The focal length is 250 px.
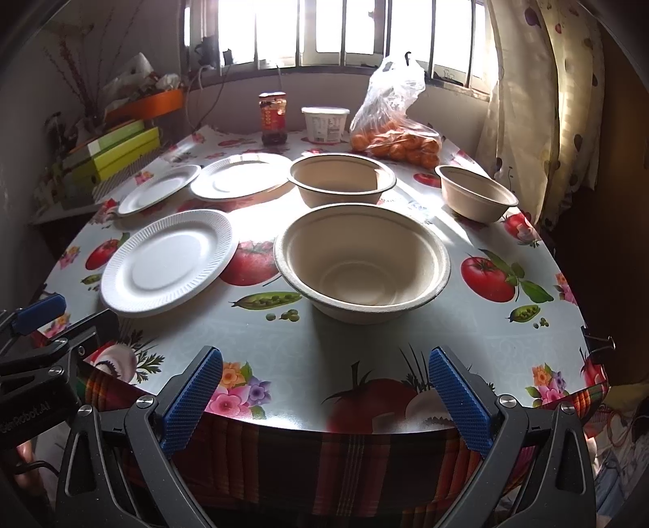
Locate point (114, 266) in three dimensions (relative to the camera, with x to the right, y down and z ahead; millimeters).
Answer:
(-250, -12, 219)

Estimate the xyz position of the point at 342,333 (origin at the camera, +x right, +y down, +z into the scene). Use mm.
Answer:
(14, 42, 180)

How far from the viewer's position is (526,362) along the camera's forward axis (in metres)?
0.149

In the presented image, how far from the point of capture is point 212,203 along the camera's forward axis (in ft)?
1.076

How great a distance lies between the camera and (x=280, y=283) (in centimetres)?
21.7

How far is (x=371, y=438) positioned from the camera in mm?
122

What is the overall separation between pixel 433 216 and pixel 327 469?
12.26 inches

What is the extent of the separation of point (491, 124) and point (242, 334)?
88.0 centimetres

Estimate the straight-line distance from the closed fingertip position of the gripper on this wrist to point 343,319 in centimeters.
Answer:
4.3

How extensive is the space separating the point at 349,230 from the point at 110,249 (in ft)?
1.102

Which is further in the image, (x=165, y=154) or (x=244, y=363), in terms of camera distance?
(x=165, y=154)

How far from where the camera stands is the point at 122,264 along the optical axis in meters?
0.227

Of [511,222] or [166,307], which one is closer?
[166,307]

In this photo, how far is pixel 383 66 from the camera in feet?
1.309

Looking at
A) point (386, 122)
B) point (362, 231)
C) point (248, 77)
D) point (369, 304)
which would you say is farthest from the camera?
point (248, 77)

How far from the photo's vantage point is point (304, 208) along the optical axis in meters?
0.310

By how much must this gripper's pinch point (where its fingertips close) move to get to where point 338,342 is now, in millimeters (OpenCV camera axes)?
(9, 11, 46)

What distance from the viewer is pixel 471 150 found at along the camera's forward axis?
0.676m

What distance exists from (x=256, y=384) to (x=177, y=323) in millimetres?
91

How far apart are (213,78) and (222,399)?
3.105 feet

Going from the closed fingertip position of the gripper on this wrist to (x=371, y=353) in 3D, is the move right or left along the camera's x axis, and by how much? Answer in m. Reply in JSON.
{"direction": "right", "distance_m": 0.033}

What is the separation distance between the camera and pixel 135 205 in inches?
13.68

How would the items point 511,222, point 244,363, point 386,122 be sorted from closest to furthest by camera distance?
point 244,363, point 511,222, point 386,122

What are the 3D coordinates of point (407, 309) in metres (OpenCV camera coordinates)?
(0.047, 0.019, 0.136)

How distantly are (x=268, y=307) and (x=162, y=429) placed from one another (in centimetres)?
14.6

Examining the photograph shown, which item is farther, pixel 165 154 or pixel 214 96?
pixel 214 96

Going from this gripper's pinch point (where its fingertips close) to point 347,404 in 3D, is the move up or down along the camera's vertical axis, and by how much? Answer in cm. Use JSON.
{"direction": "down", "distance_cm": 4.3}
